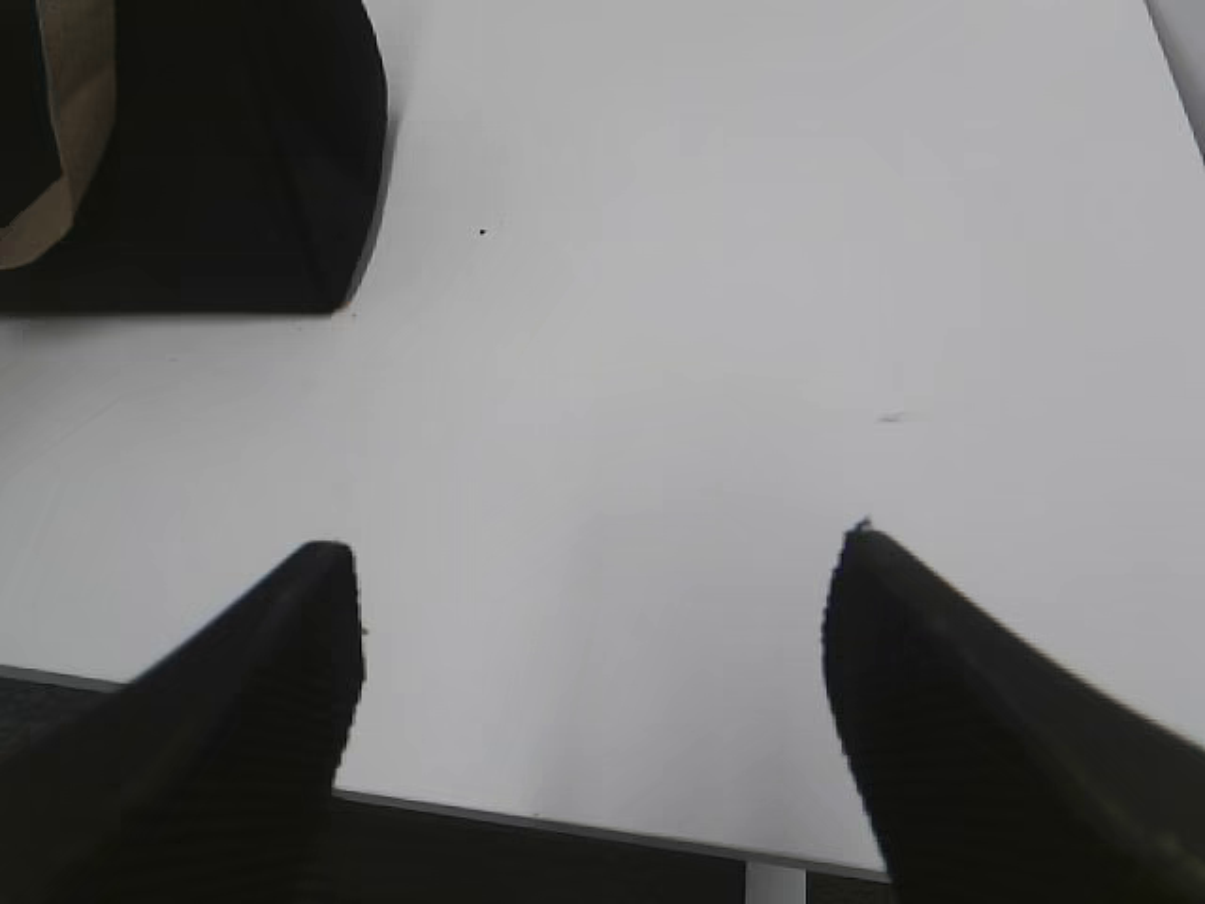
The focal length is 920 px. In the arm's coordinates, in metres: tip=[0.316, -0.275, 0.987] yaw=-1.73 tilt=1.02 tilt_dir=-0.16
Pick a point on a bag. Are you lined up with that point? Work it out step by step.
Bag: pixel (57, 51)
Going straight down, the gripper lands at: (584, 873)
Error right in the image ~ -0.182 m
Error up in the image ~ 0.240 m
Image right, in the arm's axes = (cos(yaw), sin(yaw)) = (cos(-1.73), sin(-1.73)) = (-0.159, -0.987)
Image up, in the arm's axes = (-sin(yaw), cos(yaw)) = (0.987, -0.159)
Move = error right * image right + error up * image up = -0.182 * (-0.159, -0.987) + 0.240 * (0.987, -0.159) = (0.266, 0.141) m
Target = tip + move = (0.316, -0.275) + (0.266, 0.141) = (0.582, -0.134) m
Distance to move = sqrt(0.266**2 + 0.141**2) = 0.301 m
Lined up (within 0.02 m)? 0.301 >= 0.02, so no
